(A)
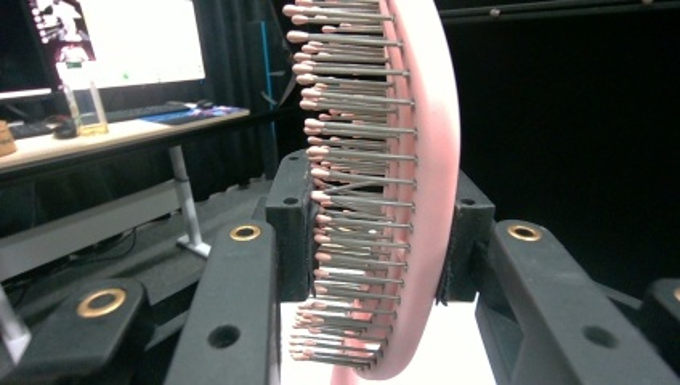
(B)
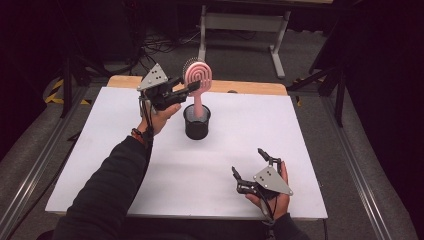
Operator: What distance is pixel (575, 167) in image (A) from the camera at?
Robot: 98.0 cm
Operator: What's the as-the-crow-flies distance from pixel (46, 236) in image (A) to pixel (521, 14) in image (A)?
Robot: 180.5 cm
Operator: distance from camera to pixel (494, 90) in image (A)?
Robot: 103.2 cm
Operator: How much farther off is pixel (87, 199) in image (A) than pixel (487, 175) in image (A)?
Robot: 57.5 cm
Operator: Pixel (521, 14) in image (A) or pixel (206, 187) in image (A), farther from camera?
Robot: pixel (206, 187) in image (A)
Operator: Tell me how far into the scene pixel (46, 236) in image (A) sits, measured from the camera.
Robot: 134.6 cm
